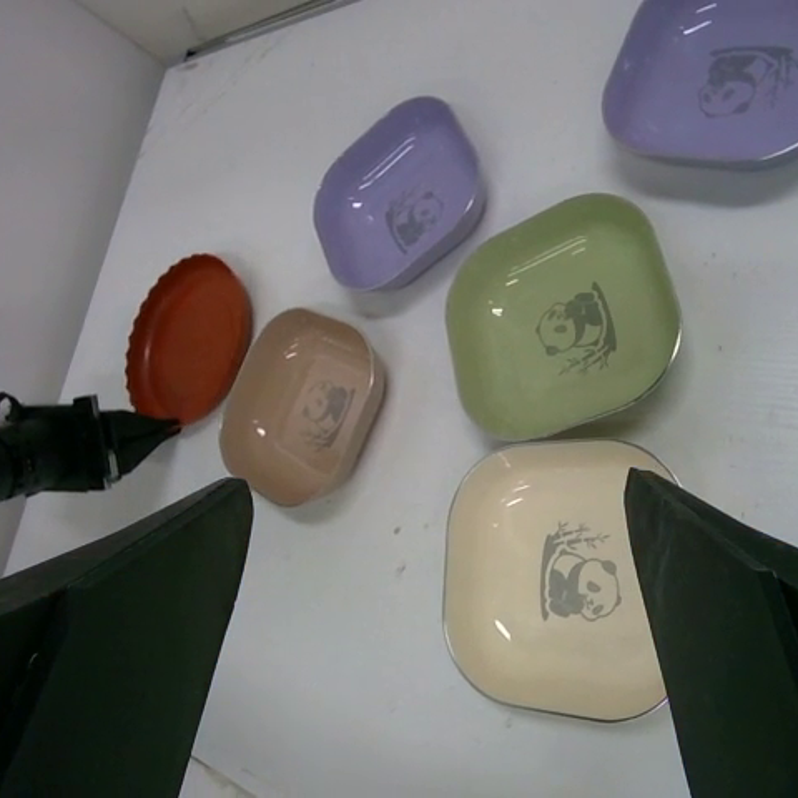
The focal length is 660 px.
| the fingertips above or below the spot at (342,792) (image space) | Above. |
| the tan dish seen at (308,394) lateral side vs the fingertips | Left. |
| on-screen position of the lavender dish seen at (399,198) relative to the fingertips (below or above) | Above. |
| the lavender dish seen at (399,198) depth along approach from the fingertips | 391 mm. |
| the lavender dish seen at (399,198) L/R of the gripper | Left. |
